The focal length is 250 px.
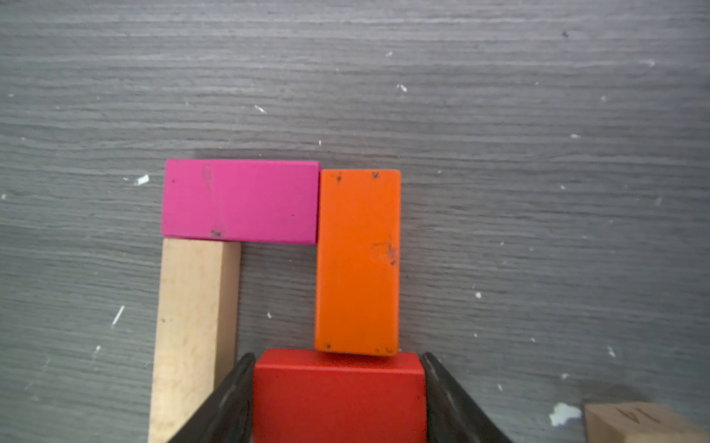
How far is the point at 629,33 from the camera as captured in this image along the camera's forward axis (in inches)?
3.73

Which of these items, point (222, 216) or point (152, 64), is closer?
point (222, 216)

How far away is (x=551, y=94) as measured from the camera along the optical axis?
96 mm

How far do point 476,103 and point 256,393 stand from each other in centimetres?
12.4

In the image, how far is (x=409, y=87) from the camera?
0.10m

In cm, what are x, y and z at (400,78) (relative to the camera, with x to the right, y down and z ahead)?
(2.4, -5.6, 10.2)

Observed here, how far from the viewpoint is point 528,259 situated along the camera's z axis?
0.09 meters

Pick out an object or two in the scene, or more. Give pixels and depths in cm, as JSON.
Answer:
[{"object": "red block", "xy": [339, 399], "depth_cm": 7.9}, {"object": "orange block", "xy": [356, 261], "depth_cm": 8.5}, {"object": "tan stem", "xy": [192, 325], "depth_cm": 9.0}]

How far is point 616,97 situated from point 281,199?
13.1 cm

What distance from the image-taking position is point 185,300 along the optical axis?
0.09 metres

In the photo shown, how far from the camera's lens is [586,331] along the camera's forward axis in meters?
0.09

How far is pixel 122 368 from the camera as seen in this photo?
0.11 metres

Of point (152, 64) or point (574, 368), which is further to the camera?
point (152, 64)

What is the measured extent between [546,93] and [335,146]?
3.34 inches

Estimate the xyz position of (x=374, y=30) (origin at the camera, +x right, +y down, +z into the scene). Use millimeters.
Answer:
(14, -76, 104)

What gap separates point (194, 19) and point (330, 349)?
0.14 meters

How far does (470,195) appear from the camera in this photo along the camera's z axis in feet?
0.32
